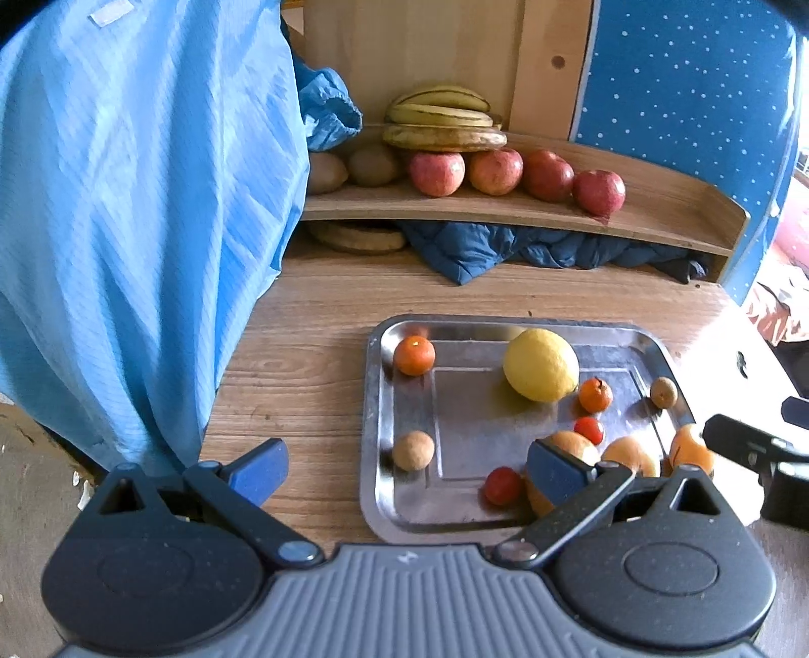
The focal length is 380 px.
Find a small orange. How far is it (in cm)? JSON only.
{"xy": [414, 355], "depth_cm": 29.6}
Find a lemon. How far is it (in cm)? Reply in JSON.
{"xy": [540, 364], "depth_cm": 27.0}
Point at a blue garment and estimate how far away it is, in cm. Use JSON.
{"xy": [155, 163], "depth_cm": 19.6}
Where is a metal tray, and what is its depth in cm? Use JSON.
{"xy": [481, 425], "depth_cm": 28.0}
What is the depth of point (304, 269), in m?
0.407
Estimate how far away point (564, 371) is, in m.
0.268
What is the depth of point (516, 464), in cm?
25.7
